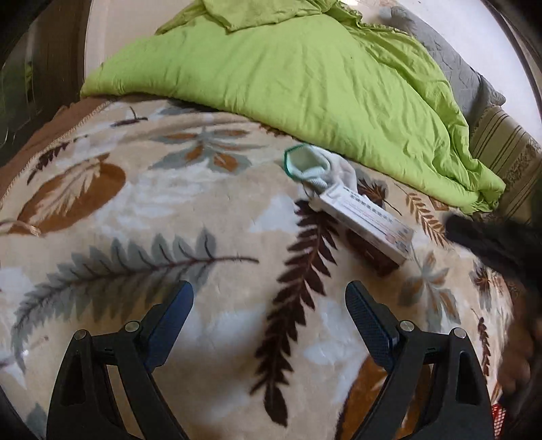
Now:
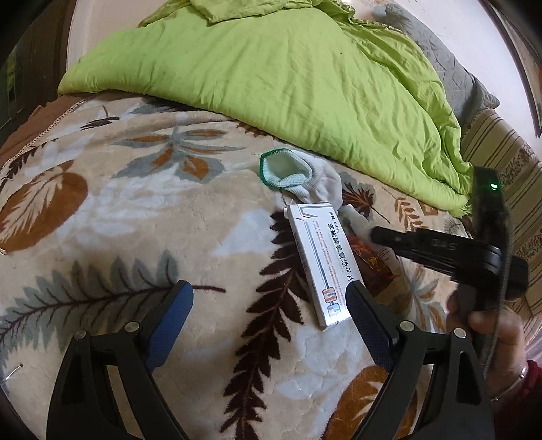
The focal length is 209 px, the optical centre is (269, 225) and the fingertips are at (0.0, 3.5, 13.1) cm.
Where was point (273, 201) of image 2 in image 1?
[296, 191]
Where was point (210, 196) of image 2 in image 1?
[242, 184]
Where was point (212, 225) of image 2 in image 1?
[246, 207]
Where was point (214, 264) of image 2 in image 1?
[248, 239]
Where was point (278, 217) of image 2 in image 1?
[301, 205]
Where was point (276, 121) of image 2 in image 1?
[295, 122]
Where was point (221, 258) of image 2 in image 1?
[254, 234]
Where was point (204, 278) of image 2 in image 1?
[240, 251]
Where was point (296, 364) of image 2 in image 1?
[320, 331]
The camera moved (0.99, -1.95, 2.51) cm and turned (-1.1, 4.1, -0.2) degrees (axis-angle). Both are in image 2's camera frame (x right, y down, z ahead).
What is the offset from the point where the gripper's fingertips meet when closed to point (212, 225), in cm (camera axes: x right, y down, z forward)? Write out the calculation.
Match in image 1: (246, 207)
Lens distortion: small
Corrected for the turn = (246, 207) rotated by (1.1, -4.1, 0.2) degrees = (231, 203)
Disparity in y = 203 - 225 = -22 px
Pixels from centre = 203 - 225 = -22 px
Depth = (focal length × move down - pixels from centre × move ahead) / disparity = (209 × (-1.95) - (-22) × 2.51) / (-22) = (-407.55 - (-55.22)) / (-22) = -352.33 / (-22) = 16.0 cm
Right of the camera = (x - centre x) × depth / focal length = (212 - 269) × 16.0 / 209 = -4.4 cm
Down from the camera = (y - centre y) × depth / focal length = (225 - 225) × 16.0 / 209 = 0.0 cm
Offset = (right, down, depth) - fingertips = (-4.4, 0.0, 16.0) - (0.0, 3.5, 13.1) = (-4.4, -3.5, 2.9) cm
Between the fingers? no
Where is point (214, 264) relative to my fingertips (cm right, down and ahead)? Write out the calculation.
Match in image 1: (248, 239)
Lens distortion: small
Corrected for the turn = (248, 239) rotated by (1.1, -4.1, 0.2) degrees = (233, 235)
Disparity in y = 235 - 264 = -29 px
Pixels from centre = 235 - 225 = 10 px
Depth = (focal length × move down - pixels from centre × move ahead) / disparity = (209 × (-1.95) - 10 × 2.51) / (-29) = (-407.55 - 25.1) / (-29) = -432.65 / (-29) = 14.9 cm
Right of the camera ≈ -4.1 cm
Down from the camera ≈ 2.9 cm
Offset = (right, down, depth) - fingertips = (-4.1, 2.9, 14.9) - (0.0, 3.5, 13.1) = (-4.1, -0.6, 1.8) cm
Between the fingers? no
